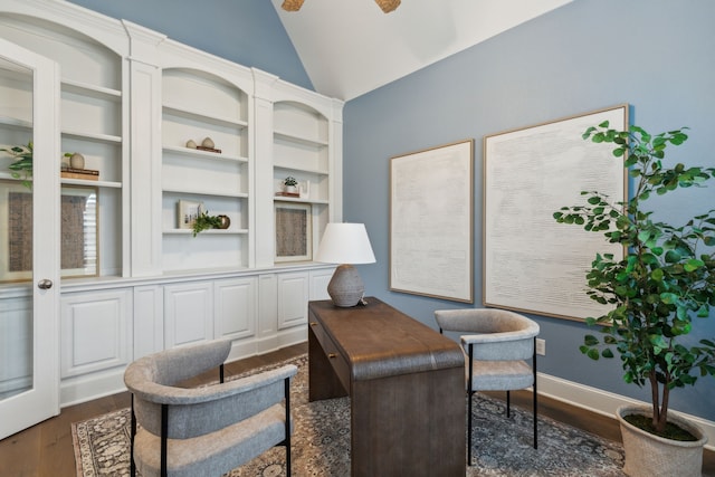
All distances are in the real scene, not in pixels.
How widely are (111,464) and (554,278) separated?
9.62 ft

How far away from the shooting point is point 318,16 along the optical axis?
3.56 metres

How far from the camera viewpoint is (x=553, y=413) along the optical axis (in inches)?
89.8

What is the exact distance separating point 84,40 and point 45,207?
1.48 m

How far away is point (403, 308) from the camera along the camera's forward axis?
11.8 feet

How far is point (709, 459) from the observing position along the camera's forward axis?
1.82 meters

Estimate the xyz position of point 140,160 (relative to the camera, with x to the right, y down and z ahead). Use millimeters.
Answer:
(-1760, -633, 2738)

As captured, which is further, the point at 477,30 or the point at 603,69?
the point at 477,30

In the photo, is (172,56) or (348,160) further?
(348,160)

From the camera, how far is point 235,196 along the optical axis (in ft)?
11.0

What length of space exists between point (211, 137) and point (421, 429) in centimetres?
322

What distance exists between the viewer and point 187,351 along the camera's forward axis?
5.37ft

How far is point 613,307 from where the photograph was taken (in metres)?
2.22

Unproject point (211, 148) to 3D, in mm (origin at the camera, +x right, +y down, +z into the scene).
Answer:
(-1400, -869, 3246)

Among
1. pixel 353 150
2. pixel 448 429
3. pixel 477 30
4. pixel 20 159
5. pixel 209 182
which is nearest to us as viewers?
pixel 448 429

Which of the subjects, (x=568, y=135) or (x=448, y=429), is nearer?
(x=448, y=429)

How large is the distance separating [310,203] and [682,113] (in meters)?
3.34

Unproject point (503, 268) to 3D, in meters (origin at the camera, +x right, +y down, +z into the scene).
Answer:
(1.18, 0.24, 2.73)

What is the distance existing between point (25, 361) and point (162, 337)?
0.82 meters

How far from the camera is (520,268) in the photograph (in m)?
2.64

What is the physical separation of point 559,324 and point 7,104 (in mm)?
3932

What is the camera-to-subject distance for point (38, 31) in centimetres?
252

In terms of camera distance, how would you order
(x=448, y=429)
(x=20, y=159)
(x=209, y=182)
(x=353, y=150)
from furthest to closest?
(x=353, y=150)
(x=209, y=182)
(x=20, y=159)
(x=448, y=429)
